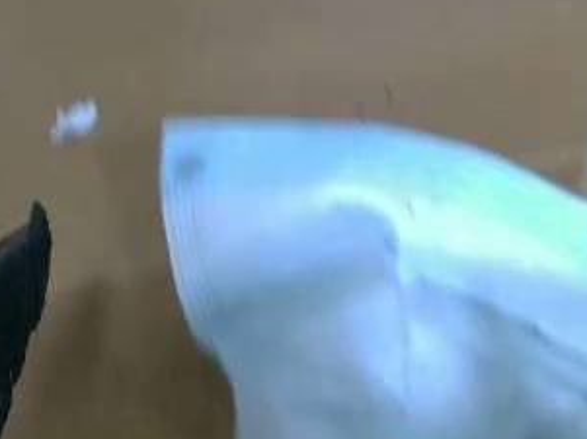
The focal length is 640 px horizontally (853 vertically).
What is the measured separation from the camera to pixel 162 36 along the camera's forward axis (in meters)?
0.237

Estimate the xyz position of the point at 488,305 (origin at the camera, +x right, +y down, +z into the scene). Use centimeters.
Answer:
(5.3, 1.8, 17.7)

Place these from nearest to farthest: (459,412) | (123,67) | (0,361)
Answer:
(0,361) < (459,412) < (123,67)

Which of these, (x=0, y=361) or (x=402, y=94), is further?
(x=402, y=94)

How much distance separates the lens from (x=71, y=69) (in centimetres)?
22.6

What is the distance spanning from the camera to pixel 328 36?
0.798 feet

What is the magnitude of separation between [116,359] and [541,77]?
0.171m

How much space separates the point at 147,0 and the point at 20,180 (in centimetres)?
7.5

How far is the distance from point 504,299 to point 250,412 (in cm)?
7.2

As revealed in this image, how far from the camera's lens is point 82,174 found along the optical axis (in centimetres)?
20.7

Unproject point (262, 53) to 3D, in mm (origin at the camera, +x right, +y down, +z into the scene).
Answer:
(-12, -46, 237)

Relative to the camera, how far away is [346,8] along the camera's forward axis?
25.0 cm

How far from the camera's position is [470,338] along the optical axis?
0.175 metres

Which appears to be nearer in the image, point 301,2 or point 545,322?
point 545,322

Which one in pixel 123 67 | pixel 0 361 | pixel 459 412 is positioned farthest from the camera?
pixel 123 67

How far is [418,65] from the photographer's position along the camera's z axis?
0.787 feet

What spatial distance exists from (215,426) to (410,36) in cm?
13.6

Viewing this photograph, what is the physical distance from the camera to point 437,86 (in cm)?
23.6

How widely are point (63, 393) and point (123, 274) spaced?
3.3cm

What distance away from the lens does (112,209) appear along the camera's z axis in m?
0.203

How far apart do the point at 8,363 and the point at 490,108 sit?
184 mm

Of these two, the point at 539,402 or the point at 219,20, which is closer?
the point at 539,402

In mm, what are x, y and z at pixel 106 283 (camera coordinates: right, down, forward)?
(-57, 15, 191)
